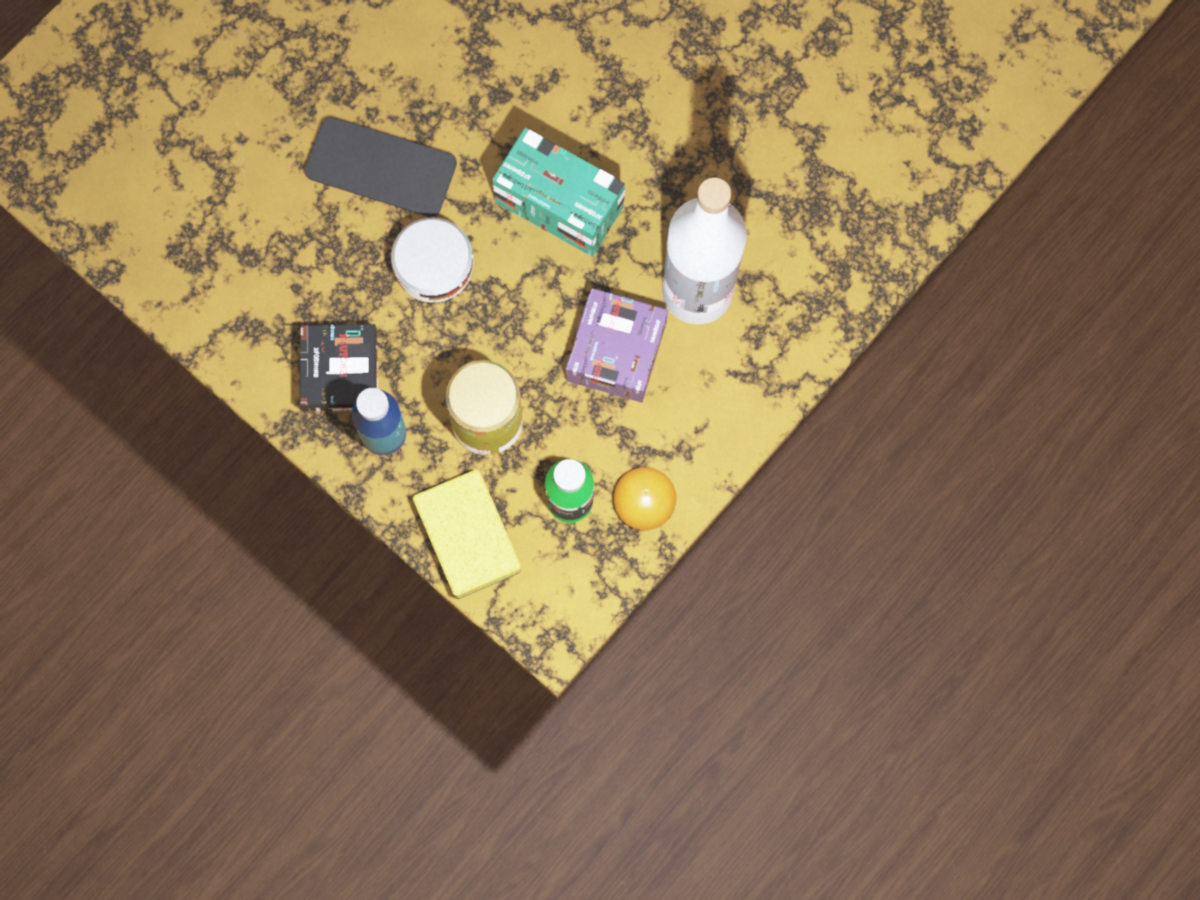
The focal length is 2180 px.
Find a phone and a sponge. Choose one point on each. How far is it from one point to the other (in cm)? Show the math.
Phone: pixel (380, 166), depth ≈ 233.9 cm
Sponge: pixel (467, 534), depth ≈ 222.8 cm
Gap in the image plane ≈ 40.3 cm
Depth gap = 233.9 - 222.8 = 11.1 cm
Total distance = sqrt(gap in the image plane^2 + depth gap^2) = sqrt(40.3^2 + 11.1^2) = 41.8 cm
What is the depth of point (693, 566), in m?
2.91
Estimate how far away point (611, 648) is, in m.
2.88
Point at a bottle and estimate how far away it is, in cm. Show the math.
Location: (379, 422)
Edges: (357, 429), (401, 413)
Size in the image = sqrt((401 - 357)^2 + (429 - 413)^2) = 47 px
Actual size ≈ 4.7 cm
Depth = focal length * actual size / size in the image = 2180 * 4.7 / 47 = 218.0 cm
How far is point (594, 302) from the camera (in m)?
2.26
